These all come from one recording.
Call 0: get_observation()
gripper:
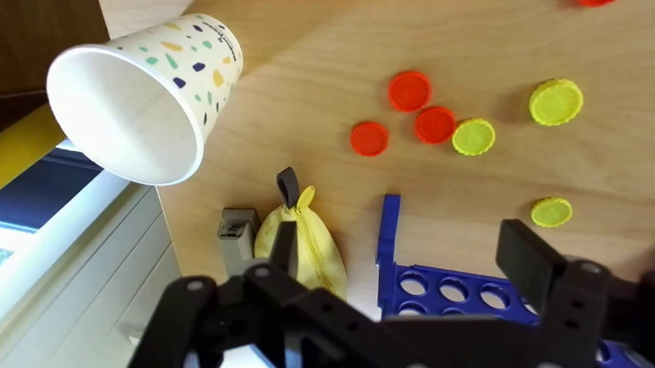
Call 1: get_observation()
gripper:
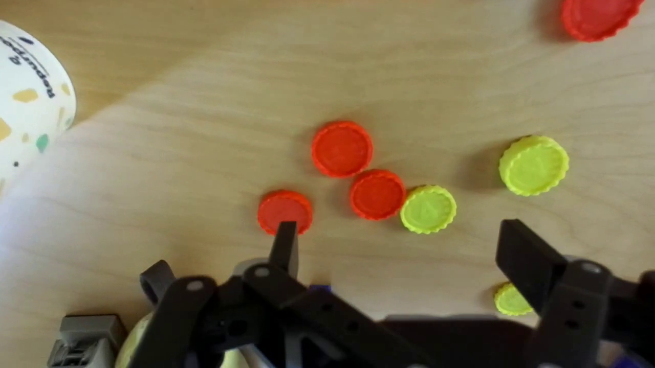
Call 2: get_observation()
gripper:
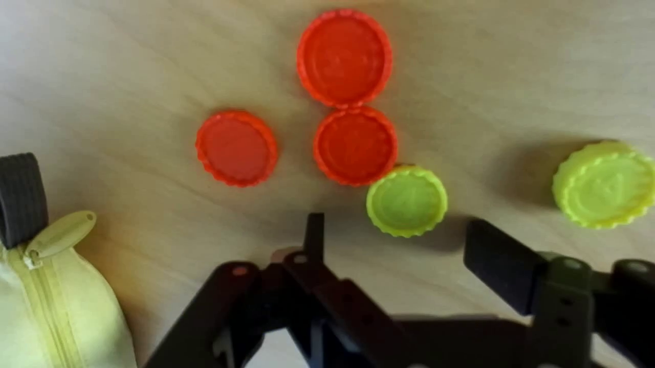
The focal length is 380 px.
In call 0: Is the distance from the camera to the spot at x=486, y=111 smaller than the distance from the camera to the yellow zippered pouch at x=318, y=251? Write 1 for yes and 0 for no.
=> 1
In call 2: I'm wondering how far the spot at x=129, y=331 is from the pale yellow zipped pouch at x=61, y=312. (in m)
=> 0.063m
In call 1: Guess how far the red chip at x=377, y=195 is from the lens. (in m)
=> 0.211m
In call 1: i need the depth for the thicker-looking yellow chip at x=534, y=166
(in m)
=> 0.197m
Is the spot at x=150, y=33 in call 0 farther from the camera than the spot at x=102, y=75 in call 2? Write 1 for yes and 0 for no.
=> 1
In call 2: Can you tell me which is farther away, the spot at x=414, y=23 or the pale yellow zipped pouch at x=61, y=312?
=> the pale yellow zipped pouch at x=61, y=312
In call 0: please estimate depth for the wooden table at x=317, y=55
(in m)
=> 0.283m
